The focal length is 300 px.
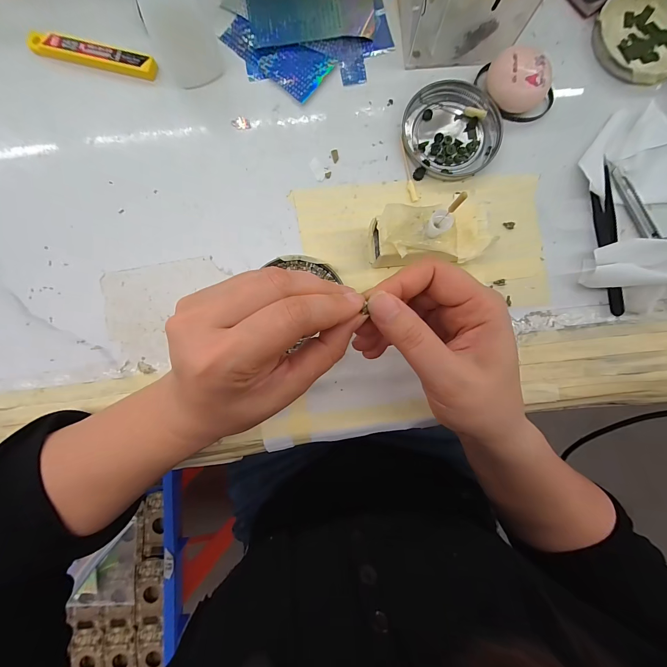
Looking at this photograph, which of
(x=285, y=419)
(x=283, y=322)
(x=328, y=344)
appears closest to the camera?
(x=283, y=322)

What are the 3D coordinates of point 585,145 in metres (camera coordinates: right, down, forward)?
(0.206, -0.154, 0.246)

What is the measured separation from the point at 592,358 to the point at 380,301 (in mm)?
203

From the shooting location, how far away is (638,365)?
0.773 ft

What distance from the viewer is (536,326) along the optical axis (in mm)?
244

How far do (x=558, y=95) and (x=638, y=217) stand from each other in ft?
0.395

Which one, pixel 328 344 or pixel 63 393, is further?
pixel 63 393

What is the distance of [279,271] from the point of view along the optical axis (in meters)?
0.137

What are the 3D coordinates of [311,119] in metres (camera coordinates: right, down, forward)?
(-0.018, -0.178, 0.250)

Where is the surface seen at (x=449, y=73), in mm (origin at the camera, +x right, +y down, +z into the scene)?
(97, -218, 252)

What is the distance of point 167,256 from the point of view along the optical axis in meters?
0.246

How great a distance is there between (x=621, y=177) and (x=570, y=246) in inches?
2.73

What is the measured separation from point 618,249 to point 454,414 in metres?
0.192

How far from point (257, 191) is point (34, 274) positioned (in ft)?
0.625

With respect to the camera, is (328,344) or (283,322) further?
(328,344)

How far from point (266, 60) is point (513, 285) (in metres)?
0.277

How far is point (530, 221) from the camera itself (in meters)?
0.248

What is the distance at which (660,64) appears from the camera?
0.831 feet

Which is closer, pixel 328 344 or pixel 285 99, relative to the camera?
pixel 328 344

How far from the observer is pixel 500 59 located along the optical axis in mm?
235

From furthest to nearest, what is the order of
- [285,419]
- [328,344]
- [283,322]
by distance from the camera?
[285,419] > [328,344] > [283,322]

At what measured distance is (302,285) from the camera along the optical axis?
0.141 meters

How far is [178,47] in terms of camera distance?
22.4cm
